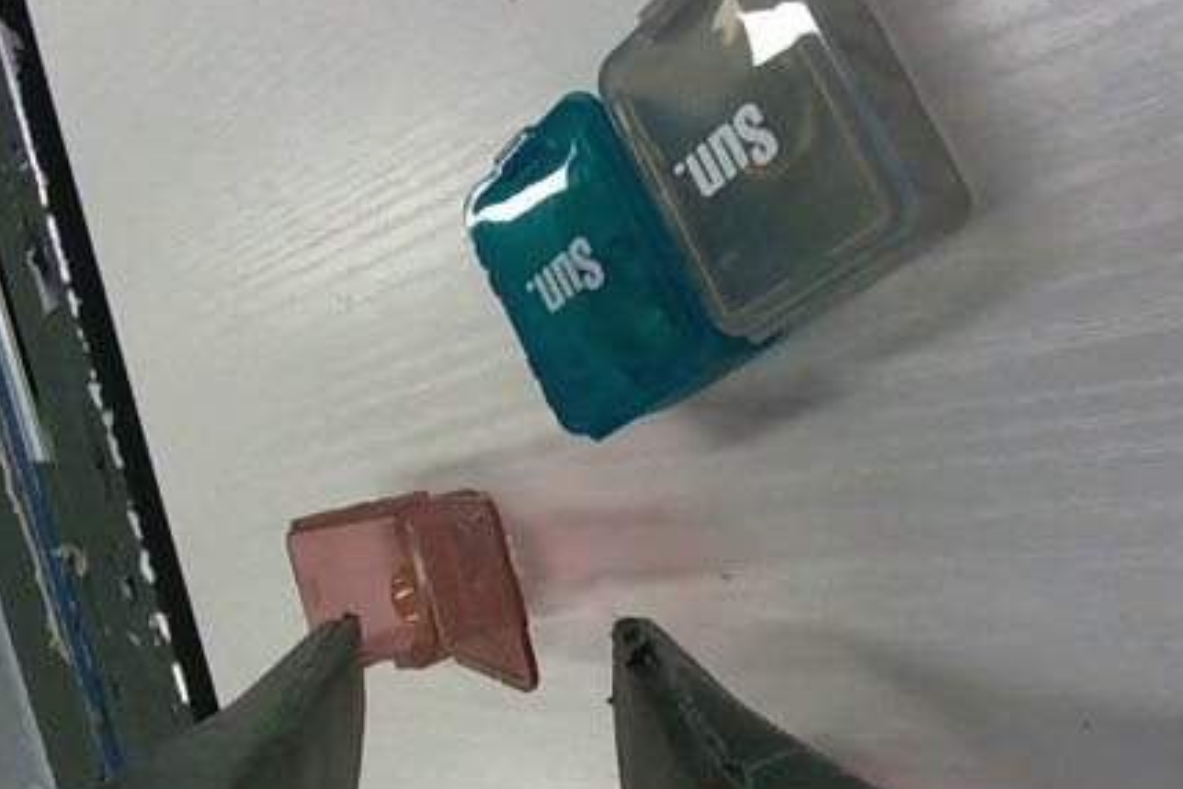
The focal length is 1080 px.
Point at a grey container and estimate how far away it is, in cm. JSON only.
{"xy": [781, 133], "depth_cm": 11.6}
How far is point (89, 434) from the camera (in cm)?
30.4
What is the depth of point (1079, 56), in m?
0.115
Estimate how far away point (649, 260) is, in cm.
13.2
